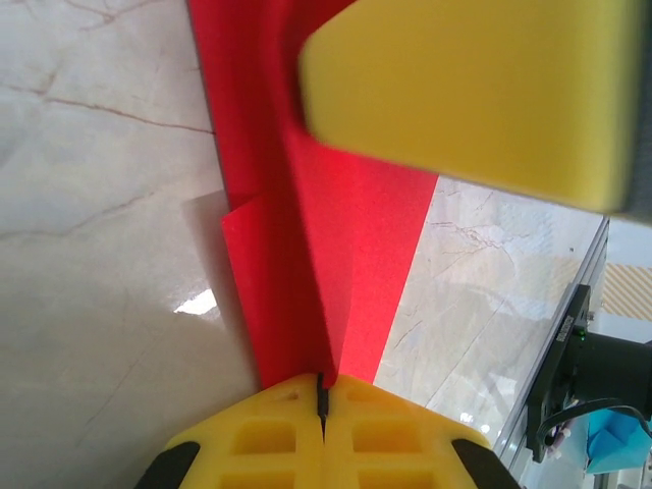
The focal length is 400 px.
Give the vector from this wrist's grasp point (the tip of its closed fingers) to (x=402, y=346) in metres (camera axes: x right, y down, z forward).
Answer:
(0.027, -0.002, 0.040)

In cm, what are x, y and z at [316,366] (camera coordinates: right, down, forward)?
(-0.1, 2.6, 8.8)

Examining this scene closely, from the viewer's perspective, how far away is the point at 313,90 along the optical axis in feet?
0.186

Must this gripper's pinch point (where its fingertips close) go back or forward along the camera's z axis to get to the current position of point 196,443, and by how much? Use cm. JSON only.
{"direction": "back", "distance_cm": 3.1}

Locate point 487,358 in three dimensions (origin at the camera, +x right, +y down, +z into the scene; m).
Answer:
(0.087, 0.058, 0.206)

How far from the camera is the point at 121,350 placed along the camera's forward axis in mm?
61

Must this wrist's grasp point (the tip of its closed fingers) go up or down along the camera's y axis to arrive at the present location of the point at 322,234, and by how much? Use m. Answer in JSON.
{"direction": "up", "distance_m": 0.037}

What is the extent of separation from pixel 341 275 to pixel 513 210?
0.505 feet

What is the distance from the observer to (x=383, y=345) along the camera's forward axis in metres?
0.118

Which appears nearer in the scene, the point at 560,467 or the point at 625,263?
the point at 560,467

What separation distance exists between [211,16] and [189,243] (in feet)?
0.120

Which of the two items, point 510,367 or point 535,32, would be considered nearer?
point 535,32

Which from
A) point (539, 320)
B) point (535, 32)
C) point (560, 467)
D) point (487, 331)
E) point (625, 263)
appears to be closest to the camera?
point (535, 32)

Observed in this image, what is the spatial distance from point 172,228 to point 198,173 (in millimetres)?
10

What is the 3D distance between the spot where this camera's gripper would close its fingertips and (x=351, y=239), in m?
0.038

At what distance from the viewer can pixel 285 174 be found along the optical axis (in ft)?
0.239

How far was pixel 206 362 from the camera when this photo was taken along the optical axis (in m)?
0.073

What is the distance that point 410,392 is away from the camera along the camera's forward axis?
141mm

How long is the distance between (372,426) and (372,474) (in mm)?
13

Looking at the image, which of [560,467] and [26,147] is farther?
[560,467]

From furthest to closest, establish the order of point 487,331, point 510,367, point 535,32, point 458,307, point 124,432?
point 510,367 > point 487,331 > point 458,307 > point 124,432 > point 535,32

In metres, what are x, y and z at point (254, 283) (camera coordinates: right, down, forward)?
(-0.013, 0.007, 0.077)

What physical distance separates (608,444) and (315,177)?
2.955 ft

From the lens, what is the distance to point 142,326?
2.49 inches

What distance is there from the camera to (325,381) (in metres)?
0.084

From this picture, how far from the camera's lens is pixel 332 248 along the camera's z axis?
0.088 m

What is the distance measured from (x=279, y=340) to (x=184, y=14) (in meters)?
0.061
